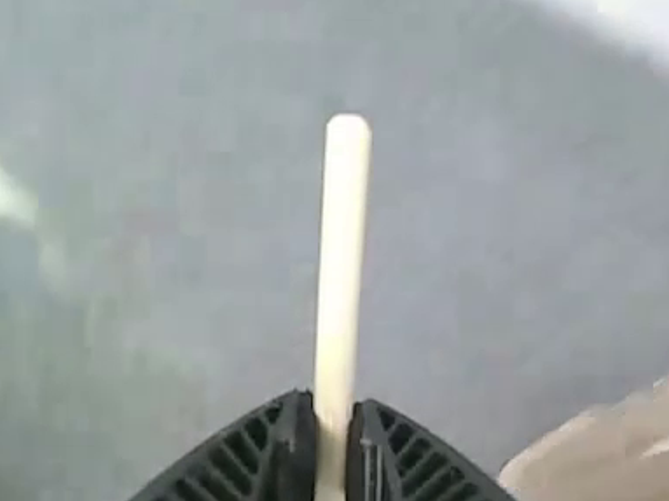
Q: Please determine whether pixel (206, 309) is closer to the camera than the wooden chopstick at (336, 274). Reply YES or NO.
A: NO
Q: Guess how far pixel (666, 51) is from the lens. Reply in plain English.
A: Somewhere near 17.0 in.
Q: What's the distance from my viewpoint to pixel (89, 131)? Reply in plain English.
A: That's 15.4 in.
